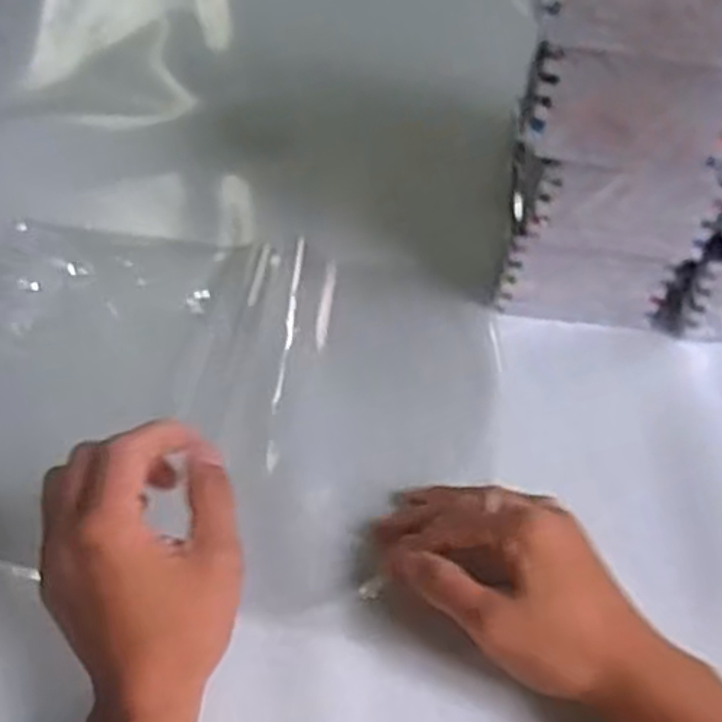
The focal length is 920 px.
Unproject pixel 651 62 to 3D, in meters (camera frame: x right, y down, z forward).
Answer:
(0.118, -0.121, 0.437)

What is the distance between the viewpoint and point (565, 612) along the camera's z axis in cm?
37.4

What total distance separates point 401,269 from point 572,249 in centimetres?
9.9

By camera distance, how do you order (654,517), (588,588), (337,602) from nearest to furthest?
(588,588) → (337,602) → (654,517)

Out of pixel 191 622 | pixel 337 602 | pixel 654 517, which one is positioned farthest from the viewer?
pixel 654 517

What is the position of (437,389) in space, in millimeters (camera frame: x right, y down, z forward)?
(40, 18, 519)

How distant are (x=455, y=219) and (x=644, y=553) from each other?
10.59 inches

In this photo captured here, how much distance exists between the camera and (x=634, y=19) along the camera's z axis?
0.424 m

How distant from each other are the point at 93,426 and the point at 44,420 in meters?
0.029

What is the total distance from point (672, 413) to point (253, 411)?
22.3cm

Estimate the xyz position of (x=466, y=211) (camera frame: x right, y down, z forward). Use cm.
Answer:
(6.6, -9.3, 64.8)

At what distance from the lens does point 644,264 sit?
1.761 ft

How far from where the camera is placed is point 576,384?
53.1cm

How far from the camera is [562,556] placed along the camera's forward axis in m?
0.385

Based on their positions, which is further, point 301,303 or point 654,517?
point 301,303

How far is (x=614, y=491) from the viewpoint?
1.602 feet

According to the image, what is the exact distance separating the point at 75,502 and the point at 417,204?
37.2 cm

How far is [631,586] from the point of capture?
455 millimetres

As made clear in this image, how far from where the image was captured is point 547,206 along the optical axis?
512 millimetres

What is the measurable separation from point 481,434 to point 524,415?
0.027 m

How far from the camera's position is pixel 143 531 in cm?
34.5

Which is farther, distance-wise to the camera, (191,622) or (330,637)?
(330,637)

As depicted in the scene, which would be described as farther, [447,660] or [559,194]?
[559,194]
